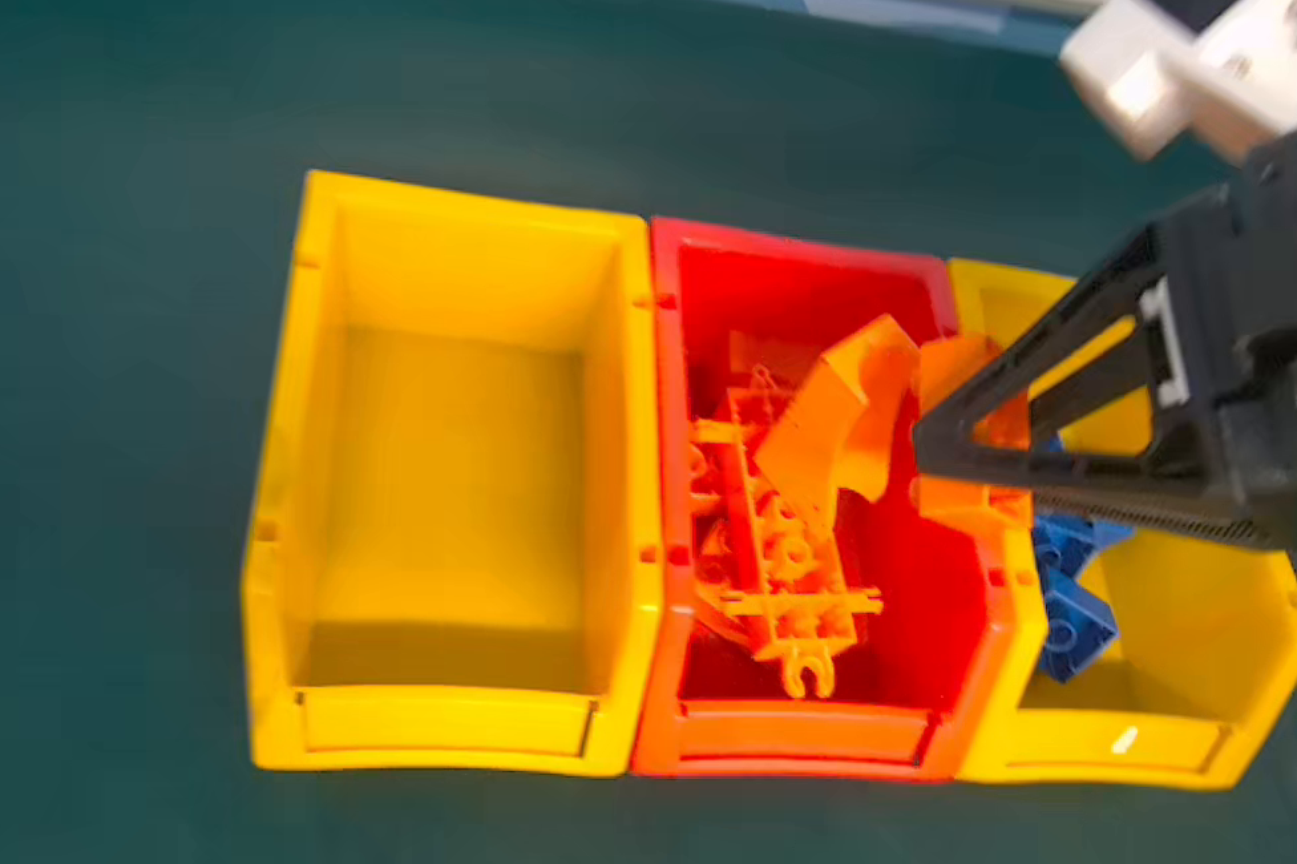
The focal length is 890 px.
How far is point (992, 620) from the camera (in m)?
0.29
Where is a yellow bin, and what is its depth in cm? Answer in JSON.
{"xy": [449, 568], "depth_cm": 34.0}
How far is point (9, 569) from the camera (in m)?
0.31
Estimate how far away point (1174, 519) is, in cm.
20.4
